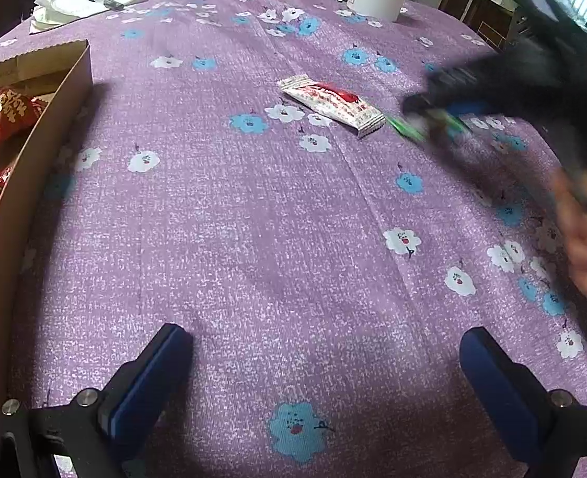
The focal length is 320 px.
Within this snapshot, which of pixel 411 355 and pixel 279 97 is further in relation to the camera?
pixel 279 97

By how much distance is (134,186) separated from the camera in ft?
0.504

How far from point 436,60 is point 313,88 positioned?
0.768 ft

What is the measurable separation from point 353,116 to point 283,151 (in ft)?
0.204

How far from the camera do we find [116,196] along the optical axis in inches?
5.84

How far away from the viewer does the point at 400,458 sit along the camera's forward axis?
0.099 meters

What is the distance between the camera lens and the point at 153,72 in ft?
0.710

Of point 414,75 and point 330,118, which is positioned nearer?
point 330,118

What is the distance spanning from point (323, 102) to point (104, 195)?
157 mm

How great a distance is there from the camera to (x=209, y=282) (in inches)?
5.21

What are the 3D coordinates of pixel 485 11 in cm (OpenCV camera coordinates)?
(80.1, -99.2, 94.0)

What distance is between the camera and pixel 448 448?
10.2cm

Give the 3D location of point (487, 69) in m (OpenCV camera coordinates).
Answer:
(0.086, -0.078, 0.111)

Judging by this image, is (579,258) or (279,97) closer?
(579,258)

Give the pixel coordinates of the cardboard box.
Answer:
[34,134]

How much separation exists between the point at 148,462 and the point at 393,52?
411 millimetres

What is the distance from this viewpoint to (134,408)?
70 mm

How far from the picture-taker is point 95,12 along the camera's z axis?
29.9cm
